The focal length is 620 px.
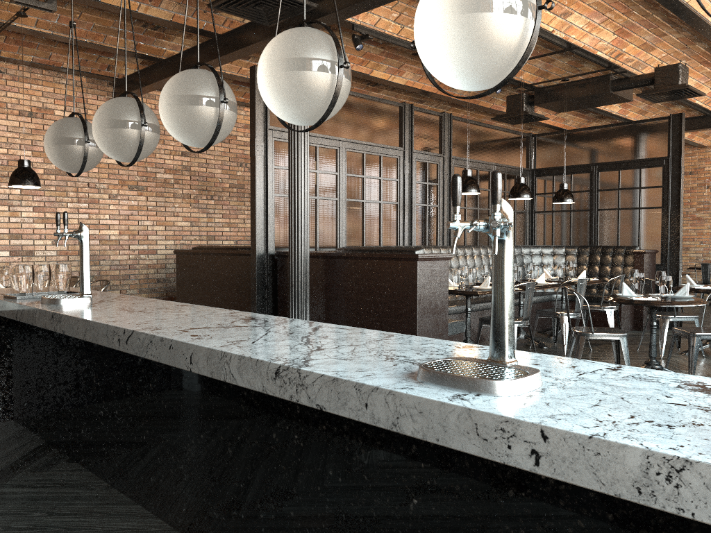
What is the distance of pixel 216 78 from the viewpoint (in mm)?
2613

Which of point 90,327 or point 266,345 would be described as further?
point 90,327

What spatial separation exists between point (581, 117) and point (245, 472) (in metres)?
11.3

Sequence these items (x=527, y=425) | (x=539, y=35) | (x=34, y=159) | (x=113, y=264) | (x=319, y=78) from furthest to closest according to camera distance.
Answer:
(x=113, y=264) > (x=34, y=159) > (x=539, y=35) > (x=319, y=78) > (x=527, y=425)

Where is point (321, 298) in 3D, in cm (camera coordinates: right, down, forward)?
(-34, 31, 606)

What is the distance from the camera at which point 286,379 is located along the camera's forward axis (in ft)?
5.81

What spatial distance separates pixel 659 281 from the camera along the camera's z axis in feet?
17.5

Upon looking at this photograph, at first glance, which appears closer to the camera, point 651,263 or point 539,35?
point 539,35

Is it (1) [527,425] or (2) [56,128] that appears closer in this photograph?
(1) [527,425]

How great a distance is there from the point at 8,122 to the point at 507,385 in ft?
27.1

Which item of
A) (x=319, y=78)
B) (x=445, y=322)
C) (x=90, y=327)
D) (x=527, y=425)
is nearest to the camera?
(x=527, y=425)

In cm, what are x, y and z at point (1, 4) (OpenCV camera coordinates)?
(-351, -260, 611)

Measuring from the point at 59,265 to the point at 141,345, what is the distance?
1.94 m

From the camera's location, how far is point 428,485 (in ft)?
5.46

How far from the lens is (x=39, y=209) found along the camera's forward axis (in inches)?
319

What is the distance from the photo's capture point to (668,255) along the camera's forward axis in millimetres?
8880

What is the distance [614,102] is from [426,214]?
10.1 feet

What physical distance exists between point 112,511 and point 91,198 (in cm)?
660

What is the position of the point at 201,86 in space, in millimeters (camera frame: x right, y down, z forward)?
(-649, -757, 2586)

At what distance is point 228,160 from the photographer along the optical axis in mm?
10109

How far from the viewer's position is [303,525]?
80.7 inches

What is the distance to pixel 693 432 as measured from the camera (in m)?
1.15

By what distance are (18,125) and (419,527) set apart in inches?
318
